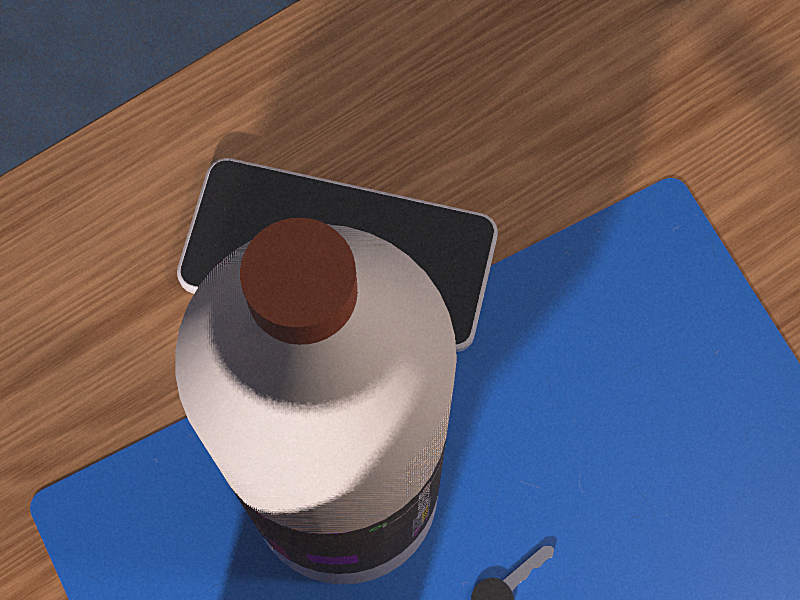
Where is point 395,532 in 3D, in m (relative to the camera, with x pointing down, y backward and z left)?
(0.091, -0.536, 0.002)

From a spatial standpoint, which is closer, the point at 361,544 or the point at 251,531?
the point at 361,544

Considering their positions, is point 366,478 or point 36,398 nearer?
point 366,478

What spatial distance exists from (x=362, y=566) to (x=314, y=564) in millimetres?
22

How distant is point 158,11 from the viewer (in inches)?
66.09

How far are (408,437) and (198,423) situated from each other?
64mm

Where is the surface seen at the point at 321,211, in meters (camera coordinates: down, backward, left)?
(-0.044, -0.686, 0.039)

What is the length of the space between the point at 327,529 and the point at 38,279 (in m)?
0.272

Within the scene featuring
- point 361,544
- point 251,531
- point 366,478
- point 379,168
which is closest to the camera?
point 366,478

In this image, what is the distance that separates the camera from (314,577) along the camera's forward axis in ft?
2.063

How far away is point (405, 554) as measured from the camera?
619mm

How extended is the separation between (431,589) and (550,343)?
5.21 inches

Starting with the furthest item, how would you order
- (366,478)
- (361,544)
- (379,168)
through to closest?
(379,168) → (361,544) → (366,478)

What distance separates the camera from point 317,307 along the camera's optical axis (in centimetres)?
35.2

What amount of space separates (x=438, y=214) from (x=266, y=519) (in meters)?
0.236

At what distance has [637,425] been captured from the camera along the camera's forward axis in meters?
0.660

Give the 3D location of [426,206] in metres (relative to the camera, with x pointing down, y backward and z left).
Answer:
(-0.047, -0.687, -0.013)

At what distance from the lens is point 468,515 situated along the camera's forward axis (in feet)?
2.122

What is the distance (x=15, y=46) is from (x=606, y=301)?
3.860 feet

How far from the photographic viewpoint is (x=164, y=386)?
0.668 metres

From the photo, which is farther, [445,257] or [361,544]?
[445,257]

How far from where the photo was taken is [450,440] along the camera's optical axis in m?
0.658

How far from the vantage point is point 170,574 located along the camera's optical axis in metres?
0.638
